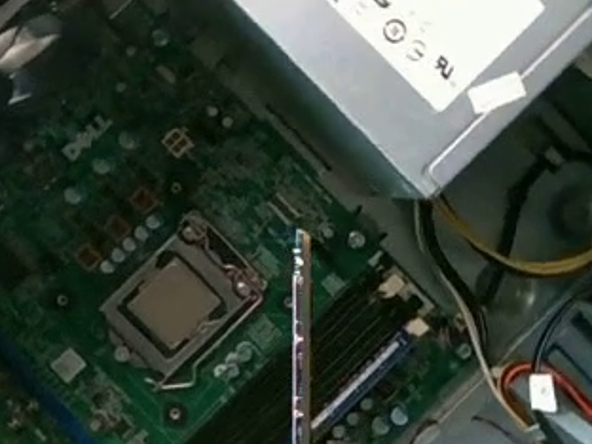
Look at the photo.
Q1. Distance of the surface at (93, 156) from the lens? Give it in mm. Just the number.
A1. 346

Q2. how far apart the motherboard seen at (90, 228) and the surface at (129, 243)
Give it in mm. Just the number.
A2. 22

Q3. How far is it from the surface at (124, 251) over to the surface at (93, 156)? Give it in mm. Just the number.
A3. 46

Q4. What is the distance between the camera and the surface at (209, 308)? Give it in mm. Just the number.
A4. 345

